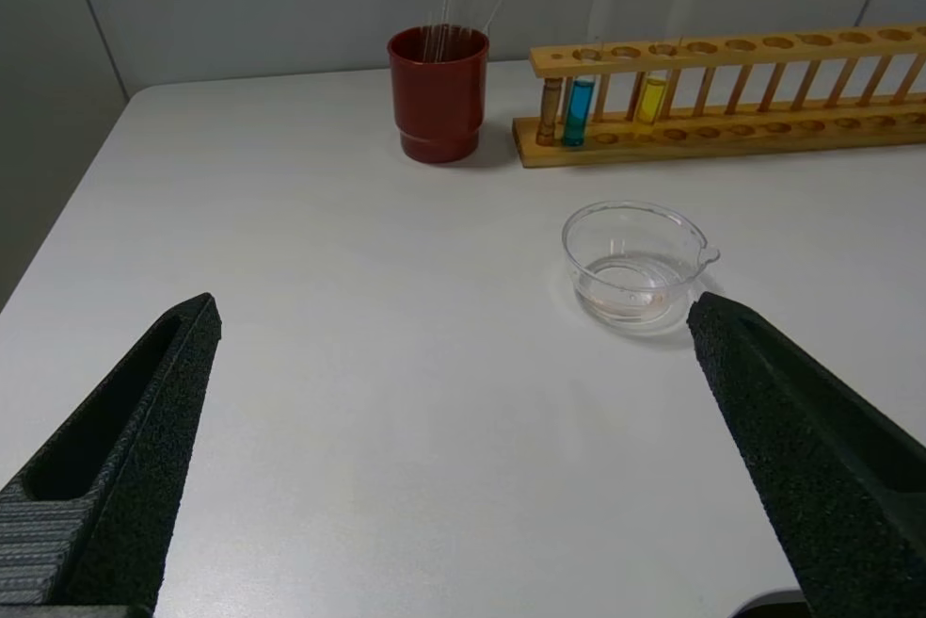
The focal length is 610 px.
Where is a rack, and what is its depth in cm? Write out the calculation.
Location: (550, 132)
Endpoints: (762, 36), (769, 152)
Size in the image = √((769 - 762)² + (152 - 36)²) = 116 px
Actual size ≈ 9.0 cm
Distance = focal length · actual size / size in the image = 610 · 9.0 / 116 = 47.3 cm
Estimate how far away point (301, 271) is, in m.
0.428
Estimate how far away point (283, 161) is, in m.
0.525
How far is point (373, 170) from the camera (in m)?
0.505
